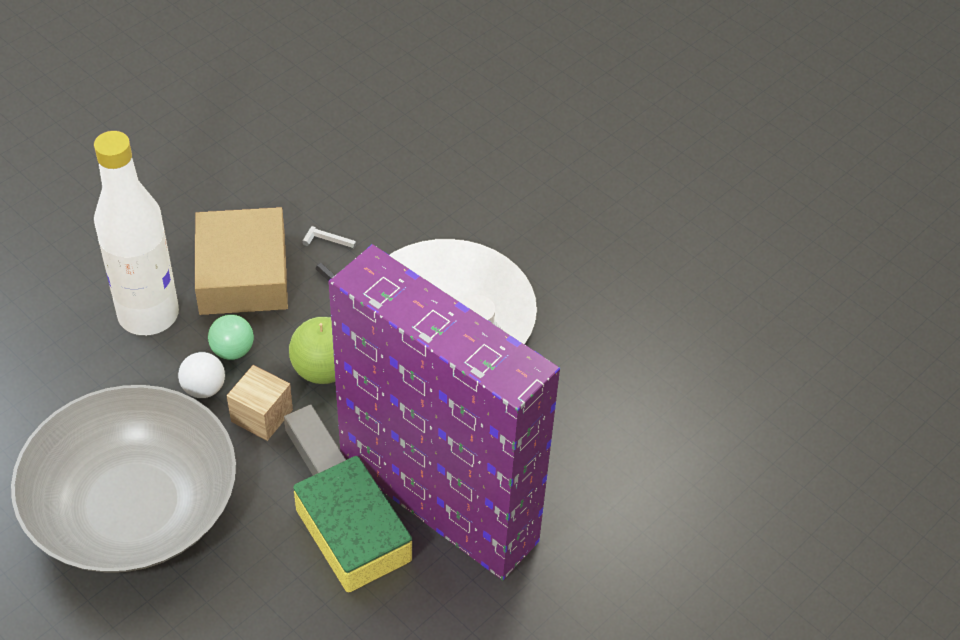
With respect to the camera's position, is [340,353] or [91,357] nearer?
[340,353]

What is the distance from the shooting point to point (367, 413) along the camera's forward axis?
130.8 centimetres

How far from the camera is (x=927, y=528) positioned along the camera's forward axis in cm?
138.1

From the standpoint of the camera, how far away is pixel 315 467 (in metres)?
1.373

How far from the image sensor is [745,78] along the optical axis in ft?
5.747

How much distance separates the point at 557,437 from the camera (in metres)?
1.431

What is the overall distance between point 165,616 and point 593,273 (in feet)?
1.803

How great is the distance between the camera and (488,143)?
5.487ft

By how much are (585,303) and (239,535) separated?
1.378 ft

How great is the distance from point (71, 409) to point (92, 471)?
0.059m

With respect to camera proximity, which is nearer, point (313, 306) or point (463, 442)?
point (463, 442)

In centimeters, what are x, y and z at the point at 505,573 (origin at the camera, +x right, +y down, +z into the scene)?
(2.2, 22.0, 132.9)

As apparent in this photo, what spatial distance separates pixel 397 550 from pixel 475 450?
149 millimetres

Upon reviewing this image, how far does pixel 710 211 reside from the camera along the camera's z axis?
5.312 ft

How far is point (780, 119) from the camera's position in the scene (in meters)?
1.711

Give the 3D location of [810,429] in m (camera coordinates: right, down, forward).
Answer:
(0.312, 0.103, 1.446)

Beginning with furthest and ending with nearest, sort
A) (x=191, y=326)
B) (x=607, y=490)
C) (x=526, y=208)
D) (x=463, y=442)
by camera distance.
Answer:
(x=526, y=208) > (x=191, y=326) > (x=607, y=490) > (x=463, y=442)

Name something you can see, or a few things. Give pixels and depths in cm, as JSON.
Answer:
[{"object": "box", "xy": [240, 261], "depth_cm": 150.0}, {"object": "block", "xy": [260, 402], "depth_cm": 139.5}]
